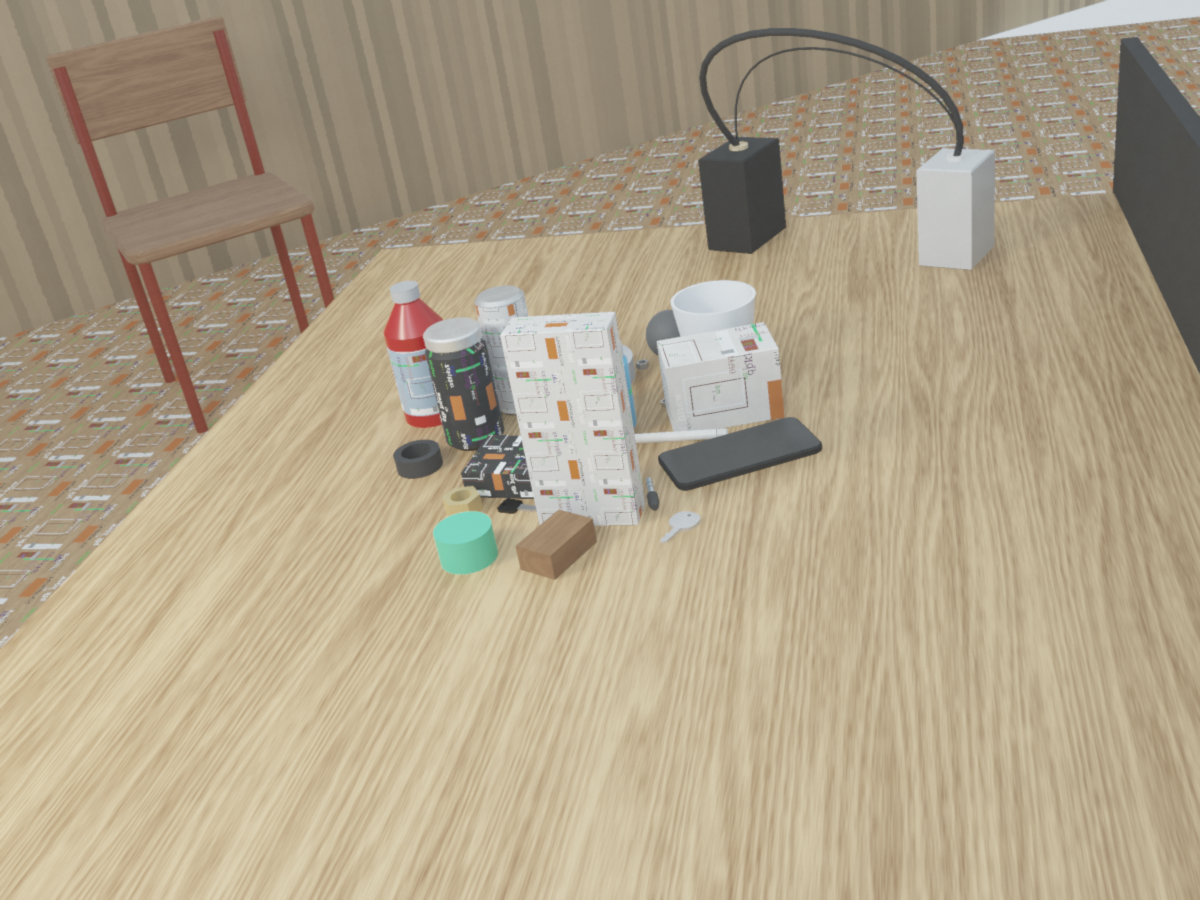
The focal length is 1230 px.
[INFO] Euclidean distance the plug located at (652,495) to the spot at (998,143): 3.2 metres
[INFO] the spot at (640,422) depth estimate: 1.3 metres
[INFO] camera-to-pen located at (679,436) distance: 1.2 metres
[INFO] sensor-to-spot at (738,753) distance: 0.8 metres
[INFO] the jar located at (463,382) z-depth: 1.2 metres
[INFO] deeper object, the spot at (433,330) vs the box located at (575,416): the spot at (433,330)
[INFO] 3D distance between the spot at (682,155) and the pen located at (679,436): 3.3 metres
